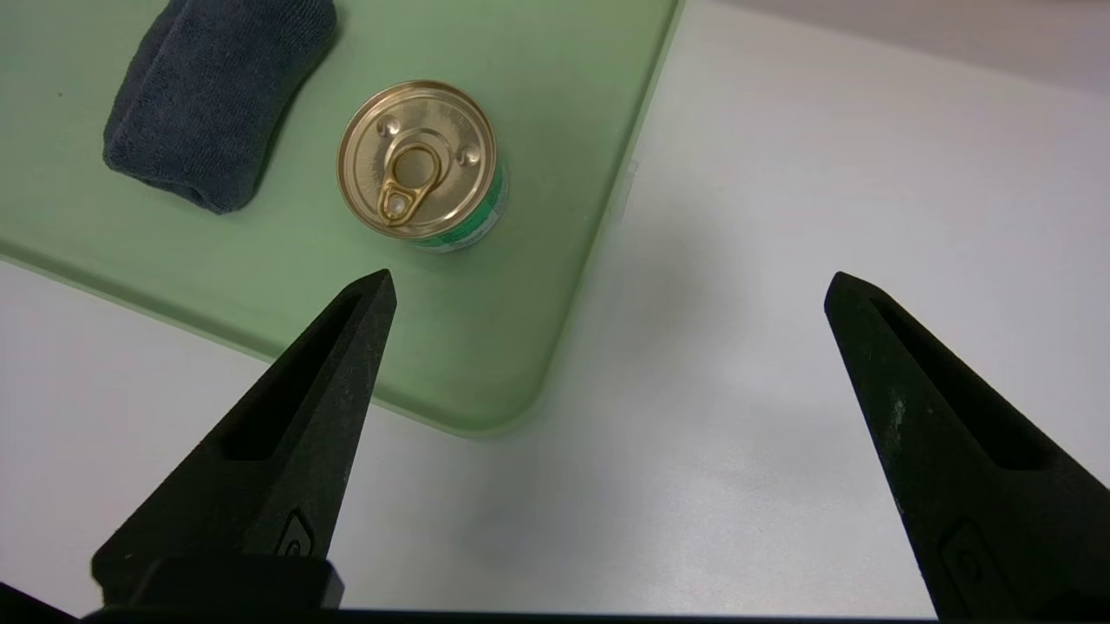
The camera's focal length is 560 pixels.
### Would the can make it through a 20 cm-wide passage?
yes

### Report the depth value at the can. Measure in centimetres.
22.5

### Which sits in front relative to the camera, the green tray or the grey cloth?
grey cloth

